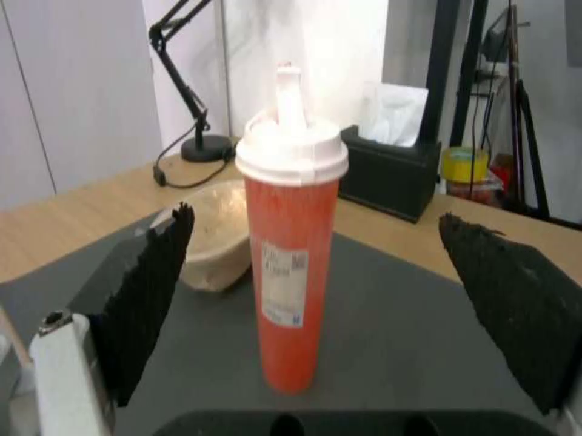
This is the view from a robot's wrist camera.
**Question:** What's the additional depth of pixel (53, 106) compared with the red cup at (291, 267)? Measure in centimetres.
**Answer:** 71.0 cm

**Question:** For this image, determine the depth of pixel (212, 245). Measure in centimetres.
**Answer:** 44.5 cm

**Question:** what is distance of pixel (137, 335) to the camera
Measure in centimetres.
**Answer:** 8.1 cm

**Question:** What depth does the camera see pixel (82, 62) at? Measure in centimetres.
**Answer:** 97.6 cm

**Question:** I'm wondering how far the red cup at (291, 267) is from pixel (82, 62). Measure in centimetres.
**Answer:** 110.5 cm

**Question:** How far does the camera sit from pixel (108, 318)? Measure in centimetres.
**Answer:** 7.0 cm

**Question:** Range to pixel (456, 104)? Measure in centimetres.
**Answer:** 116.8 cm

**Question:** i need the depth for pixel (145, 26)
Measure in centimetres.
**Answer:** 111.6 cm

